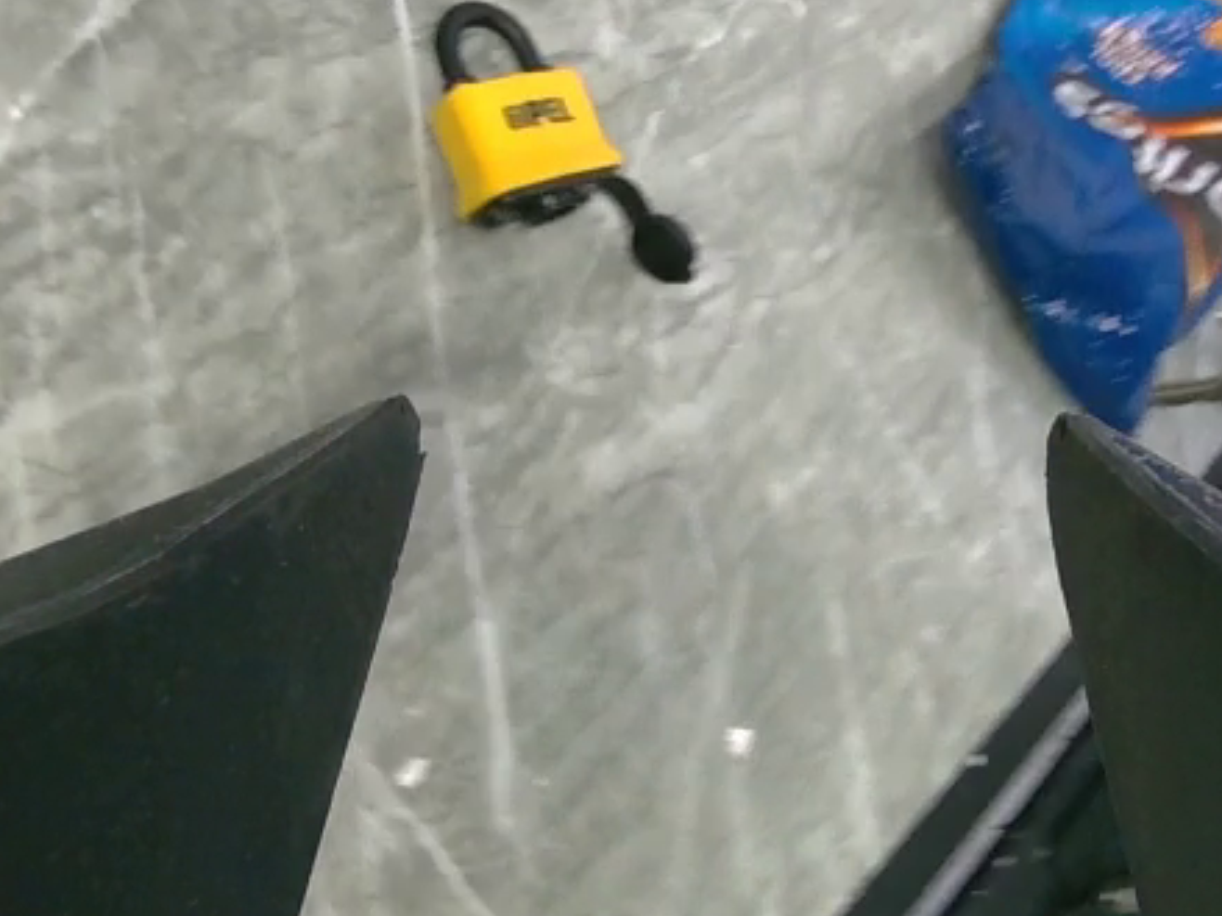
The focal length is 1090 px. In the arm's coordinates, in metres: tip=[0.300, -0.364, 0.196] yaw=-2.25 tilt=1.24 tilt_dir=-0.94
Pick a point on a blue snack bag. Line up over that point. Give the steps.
Blue snack bag: pixel (1120, 129)
Where the gripper would land: (340, 506)
Gap right in the image ≈ 0.296 m
Gap up in the image ≈ 0.177 m
Image right, in the arm's axes = (cos(yaw), sin(yaw)) = (cos(-2.25), sin(-2.25)) = (-0.628, -0.778)
Image up, in the arm's axes = (-sin(yaw), cos(yaw)) = (0.778, -0.628)
Move = gap right × image right + gap up × image up = 0.296 × (-0.628, -0.778) + 0.177 × (0.778, -0.628) = (-0.048, -0.341) m
Goal = tip + move = (0.300, -0.364) + (-0.048, -0.341) = (0.252, -0.705) m
Distance to move = √((-0.048)² + (-0.341)²) = 0.344 m
Lined up before moving (within 0.02 m)? 0.344 ≥ 0.02, so no
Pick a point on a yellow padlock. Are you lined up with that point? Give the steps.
Yellow padlock: pixel (527, 143)
Where the gripper would land: (340, 506)
Gap right in the image ≈ 0.031 m
Gap up in the image ≈ 0.102 m
Image right, in the arm's axes = (cos(yaw), sin(yaw)) = (cos(-2.25), sin(-2.25)) = (-0.628, -0.778)
Image up, in the arm's axes = (-sin(yaw), cos(yaw)) = (0.778, -0.628)
Move = gap right × image right + gap up × image up = 0.031 × (-0.628, -0.778) + 0.102 × (0.778, -0.628) = (0.060, -0.088) m
Goal = tip + move = (0.300, -0.364) + (0.060, -0.088) = (0.360, -0.452) m
Distance to move = √(0.060² + (-0.088)²) = 0.107 m
Lined up (within 0.02 m)? 0.107 ≥ 0.02, so no
